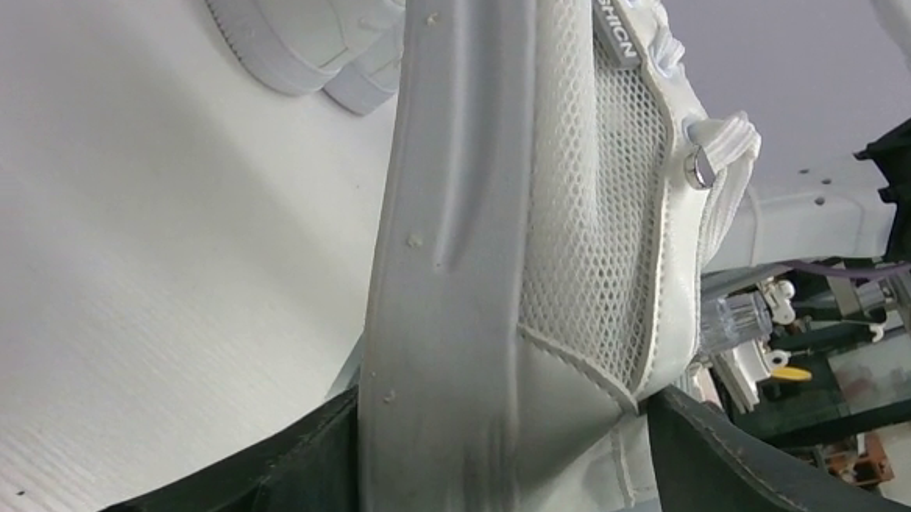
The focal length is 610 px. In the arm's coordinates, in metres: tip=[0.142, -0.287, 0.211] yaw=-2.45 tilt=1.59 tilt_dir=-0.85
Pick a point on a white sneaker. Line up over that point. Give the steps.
White sneaker: at (297, 14)
Spot straight below the gripper: (511, 399)
Offset right in the picture ≈ -0.057 m
Offset up in the picture ≈ 0.324 m
Picture right, in the arm's axes = (cos(yaw), sin(yaw)) = (cos(-2.45), sin(-2.45)) = (-0.770, -0.638)
Picture up, in the arm's axes = (-sin(yaw), cos(yaw)) = (0.638, -0.770)
Move = offset right * picture right + offset up * picture up = -0.057 * (-0.770, -0.638) + 0.324 * (0.638, -0.770) = (0.251, -0.213) m
Target = tip + move = (0.142, -0.287) + (0.251, -0.213) = (0.393, -0.500) m
Distance to move = sqrt(0.251^2 + (-0.213)^2) = 0.329 m
Lined up before the move (within 0.02 m)? 0.329 >= 0.02, so no
